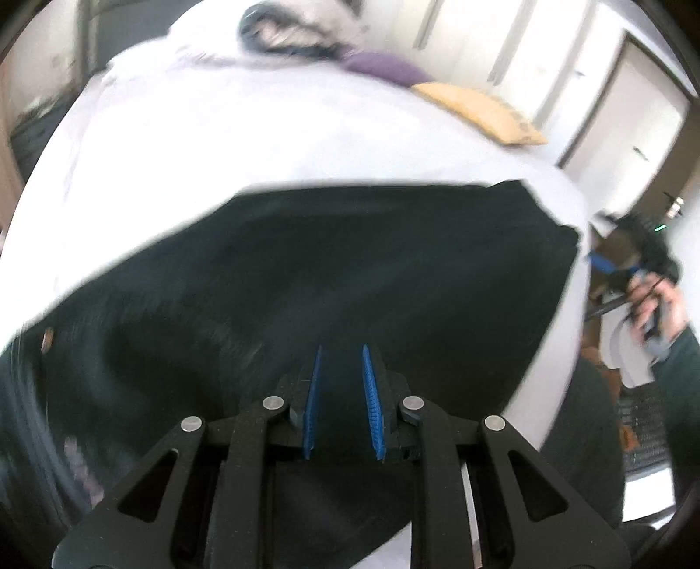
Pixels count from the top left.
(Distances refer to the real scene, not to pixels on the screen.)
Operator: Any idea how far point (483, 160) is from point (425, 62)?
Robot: 97.1 inches.
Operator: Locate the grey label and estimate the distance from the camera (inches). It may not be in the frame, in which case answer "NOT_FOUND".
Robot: NOT_FOUND
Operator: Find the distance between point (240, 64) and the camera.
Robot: 24.6 inches.
